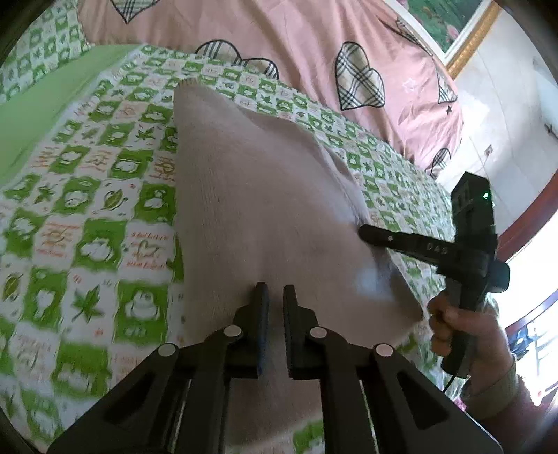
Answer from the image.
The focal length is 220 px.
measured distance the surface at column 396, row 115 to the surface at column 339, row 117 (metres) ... 0.215
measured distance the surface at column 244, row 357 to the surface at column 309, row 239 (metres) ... 0.116
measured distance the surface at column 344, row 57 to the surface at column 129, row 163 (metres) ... 0.514
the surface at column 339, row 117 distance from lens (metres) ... 0.487
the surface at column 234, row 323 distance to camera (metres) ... 0.092
